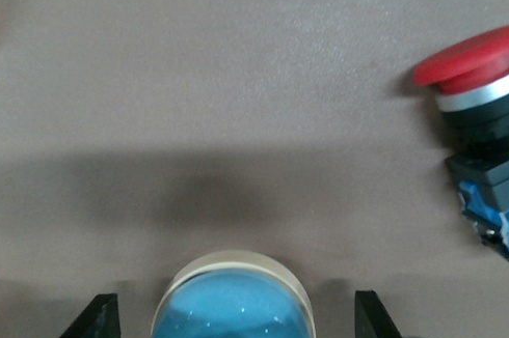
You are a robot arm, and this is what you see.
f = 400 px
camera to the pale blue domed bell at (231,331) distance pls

I'd say 133 mm.

